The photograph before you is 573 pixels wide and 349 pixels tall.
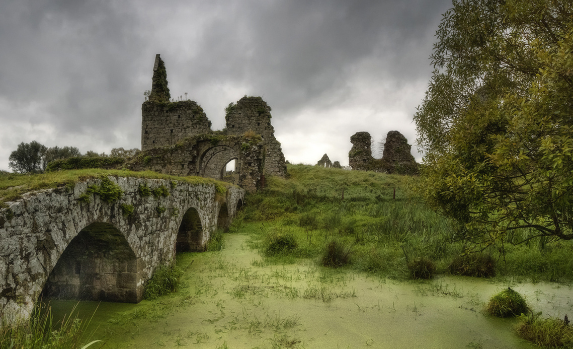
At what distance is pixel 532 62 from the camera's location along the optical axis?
4741 mm

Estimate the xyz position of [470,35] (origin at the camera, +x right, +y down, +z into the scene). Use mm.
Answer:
(3163, -2394, 7329)

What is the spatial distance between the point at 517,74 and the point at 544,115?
76.8 inches

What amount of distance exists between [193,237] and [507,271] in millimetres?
7065

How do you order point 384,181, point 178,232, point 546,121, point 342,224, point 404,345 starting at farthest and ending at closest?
point 384,181, point 342,224, point 178,232, point 404,345, point 546,121

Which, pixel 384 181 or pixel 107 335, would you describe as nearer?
pixel 107 335

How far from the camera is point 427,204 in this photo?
5.37 meters

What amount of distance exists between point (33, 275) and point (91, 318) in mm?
1788

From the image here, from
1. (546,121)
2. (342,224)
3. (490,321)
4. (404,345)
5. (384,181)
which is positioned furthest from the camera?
(384,181)

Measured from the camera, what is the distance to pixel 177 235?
868 centimetres

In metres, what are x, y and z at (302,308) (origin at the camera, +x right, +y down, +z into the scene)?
(0.22, 2.09, 5.57)

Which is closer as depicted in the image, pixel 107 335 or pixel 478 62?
pixel 107 335

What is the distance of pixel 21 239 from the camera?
309 centimetres

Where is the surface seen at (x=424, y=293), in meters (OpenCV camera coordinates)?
(2.33, 2.09, 6.56)

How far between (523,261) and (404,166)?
63.7 feet

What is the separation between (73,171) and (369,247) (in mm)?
7109

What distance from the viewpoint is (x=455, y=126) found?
17.3 feet

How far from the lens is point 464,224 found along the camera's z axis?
16.8 ft

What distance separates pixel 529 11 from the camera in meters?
4.86

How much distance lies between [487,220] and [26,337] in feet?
16.2

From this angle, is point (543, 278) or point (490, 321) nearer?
point (490, 321)

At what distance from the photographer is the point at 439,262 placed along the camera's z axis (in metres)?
8.34

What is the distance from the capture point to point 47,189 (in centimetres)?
354
